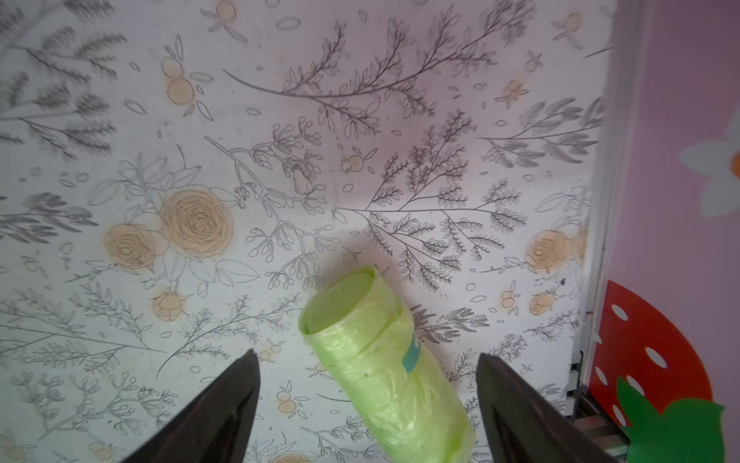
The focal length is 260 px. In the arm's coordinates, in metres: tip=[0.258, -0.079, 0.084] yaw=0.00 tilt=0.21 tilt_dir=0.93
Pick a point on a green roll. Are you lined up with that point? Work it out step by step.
Green roll: pixel (355, 323)
Spot straight below the gripper: (355, 294)
Gap right in the picture ~ 0.000 m
Gap up in the picture ~ -0.012 m
Picture right, in the arm's axes = (cos(yaw), sin(yaw)) = (cos(0.00), sin(0.00)) = (1.000, 0.000)
Picture up, in the arm's axes = (-sin(yaw), cos(yaw)) = (0.000, 1.000)
Move = gap right * picture right + gap up * picture up = 0.000 * (1.000, 0.000) + (-0.012) * (0.000, 1.000) = (0.000, -0.012) m
Goal = tip + move = (0.258, -0.079) + (0.000, -0.012) = (0.258, -0.091) m
Distance to move = sqrt(0.000**2 + (-0.012)**2) = 0.012 m
Lined up (within 0.02 m)? 0.012 < 0.02, so yes
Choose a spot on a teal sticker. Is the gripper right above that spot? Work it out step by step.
Teal sticker: pixel (409, 360)
Spot straight below the gripper: (355, 294)
Gap right in the picture ~ 0.034 m
Gap up in the picture ~ -0.046 m
Picture right, in the arm's axes = (cos(yaw), sin(yaw)) = (cos(0.00), sin(0.00)) = (1.000, 0.000)
Picture up, in the arm's axes = (-sin(yaw), cos(yaw)) = (0.000, 1.000)
Move = gap right * picture right + gap up * picture up = 0.034 * (1.000, 0.000) + (-0.046) * (0.000, 1.000) = (0.034, -0.046) m
Goal = tip + move = (0.258, -0.079) + (0.034, -0.046) = (0.292, -0.125) m
Distance to move = sqrt(0.034**2 + (-0.046)**2) = 0.057 m
Lined up (within 0.02 m)? 0.057 >= 0.02, so no
